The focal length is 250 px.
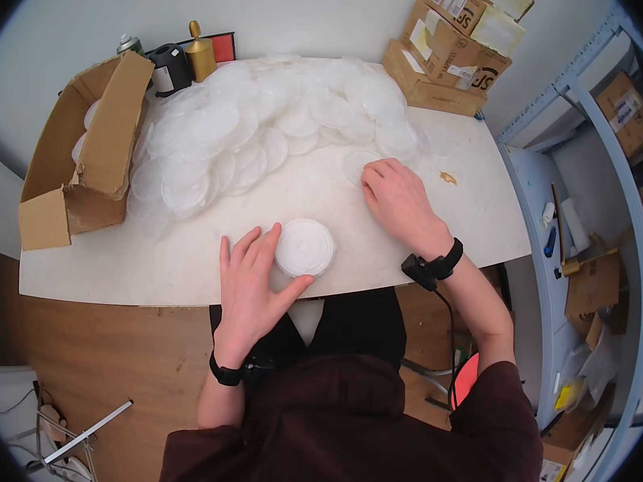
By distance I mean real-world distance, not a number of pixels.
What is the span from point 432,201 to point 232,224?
0.38 meters

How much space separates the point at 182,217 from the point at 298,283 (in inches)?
8.66

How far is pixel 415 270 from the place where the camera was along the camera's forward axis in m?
0.38

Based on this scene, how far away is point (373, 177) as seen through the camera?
379 mm

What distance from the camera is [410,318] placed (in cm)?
113.4

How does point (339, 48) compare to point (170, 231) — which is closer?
point (170, 231)

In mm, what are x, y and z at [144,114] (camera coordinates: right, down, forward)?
(-424, -300, 419)

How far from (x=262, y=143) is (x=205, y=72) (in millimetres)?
287

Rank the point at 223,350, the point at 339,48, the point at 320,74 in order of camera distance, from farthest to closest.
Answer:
1. the point at 339,48
2. the point at 320,74
3. the point at 223,350

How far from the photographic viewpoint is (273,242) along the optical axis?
1.142 feet

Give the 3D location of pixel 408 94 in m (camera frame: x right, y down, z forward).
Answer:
(0.214, -0.355, 0.497)

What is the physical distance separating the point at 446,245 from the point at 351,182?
0.20m

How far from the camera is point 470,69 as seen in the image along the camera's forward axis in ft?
1.28

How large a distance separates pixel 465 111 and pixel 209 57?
69.0 cm

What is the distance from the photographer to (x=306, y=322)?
2.087ft

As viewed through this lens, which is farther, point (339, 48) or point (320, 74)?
point (339, 48)

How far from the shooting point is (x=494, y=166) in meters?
0.53

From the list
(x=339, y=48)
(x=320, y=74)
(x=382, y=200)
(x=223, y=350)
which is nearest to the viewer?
(x=223, y=350)

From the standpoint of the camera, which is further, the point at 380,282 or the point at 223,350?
the point at 380,282

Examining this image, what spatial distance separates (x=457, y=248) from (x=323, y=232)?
213 millimetres

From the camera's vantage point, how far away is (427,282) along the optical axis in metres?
0.38

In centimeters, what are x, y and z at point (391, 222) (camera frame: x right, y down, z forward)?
(10.7, -2.8, 36.8)

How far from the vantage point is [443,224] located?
0.35 metres
